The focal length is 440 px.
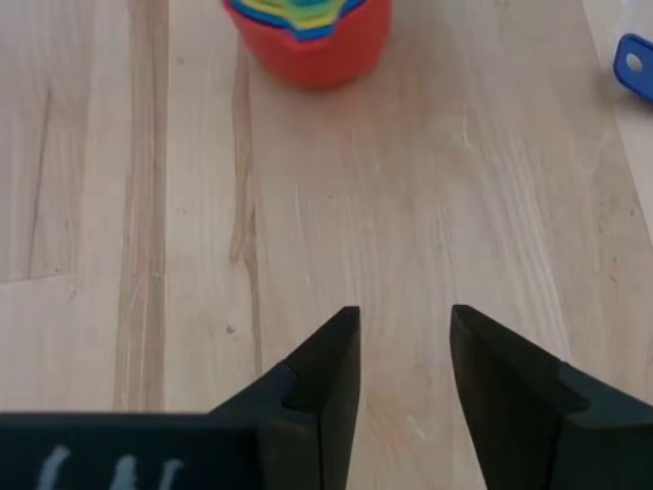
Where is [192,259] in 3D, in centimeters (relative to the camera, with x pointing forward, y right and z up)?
(22.4, -6.6, -0.7)

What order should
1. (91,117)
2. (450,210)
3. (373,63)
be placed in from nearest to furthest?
(450,210) < (373,63) < (91,117)

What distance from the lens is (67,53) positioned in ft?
0.890

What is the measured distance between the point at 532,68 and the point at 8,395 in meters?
0.308

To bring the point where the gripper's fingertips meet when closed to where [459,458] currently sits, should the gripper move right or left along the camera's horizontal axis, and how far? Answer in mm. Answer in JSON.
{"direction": "right", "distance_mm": 37}

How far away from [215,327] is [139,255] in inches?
2.22

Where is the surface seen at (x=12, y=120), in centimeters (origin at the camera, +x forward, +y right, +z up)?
(26.5, -17.9, 7.1)

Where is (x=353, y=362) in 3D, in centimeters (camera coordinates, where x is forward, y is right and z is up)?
(8.5, 0.5, -2.3)

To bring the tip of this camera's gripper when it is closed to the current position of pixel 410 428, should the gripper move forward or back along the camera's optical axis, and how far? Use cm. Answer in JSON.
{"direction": "forward", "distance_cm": 7.9}

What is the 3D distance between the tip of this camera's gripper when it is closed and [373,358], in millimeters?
95

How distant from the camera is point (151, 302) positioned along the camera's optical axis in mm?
222

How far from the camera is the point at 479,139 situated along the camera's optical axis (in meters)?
0.215

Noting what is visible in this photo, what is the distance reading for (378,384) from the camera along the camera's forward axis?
0.636ft

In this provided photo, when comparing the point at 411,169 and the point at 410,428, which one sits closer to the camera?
the point at 410,428

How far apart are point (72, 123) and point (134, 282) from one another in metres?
0.104

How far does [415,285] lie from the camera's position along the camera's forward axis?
0.202 meters

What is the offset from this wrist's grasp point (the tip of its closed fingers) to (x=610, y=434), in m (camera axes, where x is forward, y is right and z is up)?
(-0.063, 0.012, -0.002)

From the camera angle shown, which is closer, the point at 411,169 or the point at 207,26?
the point at 411,169

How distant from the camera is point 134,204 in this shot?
0.779ft

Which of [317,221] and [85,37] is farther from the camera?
[85,37]

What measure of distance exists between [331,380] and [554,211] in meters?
0.175

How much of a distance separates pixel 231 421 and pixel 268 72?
23.8cm

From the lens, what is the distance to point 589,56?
0.713 feet

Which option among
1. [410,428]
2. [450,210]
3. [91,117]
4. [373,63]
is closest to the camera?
[410,428]

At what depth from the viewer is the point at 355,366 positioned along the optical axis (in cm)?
8.8

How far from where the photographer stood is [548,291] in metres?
0.191

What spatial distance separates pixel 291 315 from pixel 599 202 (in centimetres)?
15.5
